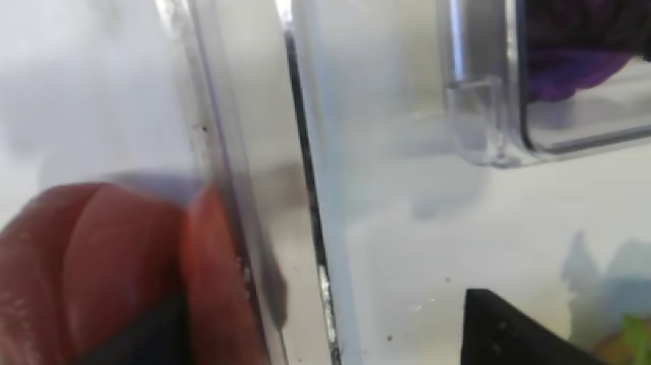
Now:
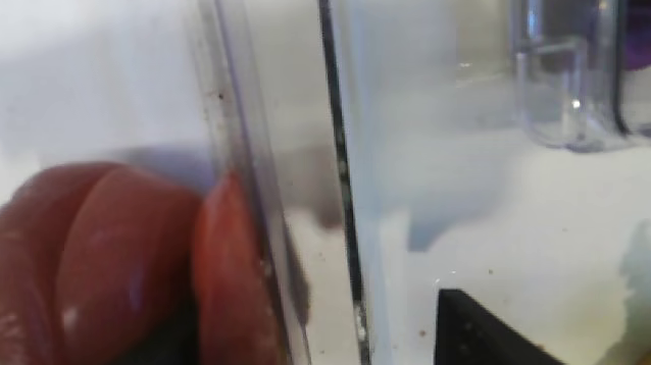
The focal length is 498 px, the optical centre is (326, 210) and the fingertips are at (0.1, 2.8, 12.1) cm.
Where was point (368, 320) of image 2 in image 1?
[338, 325]
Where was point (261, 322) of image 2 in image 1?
[242, 309]
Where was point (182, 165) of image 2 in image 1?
[168, 186]
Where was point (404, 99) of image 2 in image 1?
[364, 128]
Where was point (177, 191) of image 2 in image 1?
[163, 204]
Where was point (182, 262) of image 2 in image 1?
[170, 263]
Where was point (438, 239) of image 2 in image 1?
[399, 247]
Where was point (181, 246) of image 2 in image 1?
[169, 250]
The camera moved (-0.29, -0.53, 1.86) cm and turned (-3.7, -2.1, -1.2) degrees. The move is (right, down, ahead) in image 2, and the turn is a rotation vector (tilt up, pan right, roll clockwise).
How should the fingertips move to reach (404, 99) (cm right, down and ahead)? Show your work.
Same point in image 1: (364, 128)
Lens distortion: small
Without the rotation = (364, 128) rotated by (3.7, 2.1, 1.2) degrees = (385, 95)
Disparity in x = 385 - 404 = -19 px
Pixels from centre = 385 - 326 = 59 px
Depth = (focal length * move right - pixels from centre * move ahead) / disparity = (498 * (-0.29) - 59 * 1.86) / (-19) = (-144.42 - 109.74) / (-19) = -254.16 / (-19) = 13.4 cm
Right of the camera = (x - centre x) * depth / focal length = (404 - 326) * 13.4 / 498 = 2.1 cm
Down from the camera = (y - centre y) * depth / focal length = (99 - 210) * 13.4 / 498 = -3.0 cm
Offset = (right, down, depth) - fingertips = (2.1, -3.0, 13.4) - (0.1, 2.8, 12.1) = (2.0, -5.8, 1.3) cm
If I closed now, would that point be between the fingertips? no
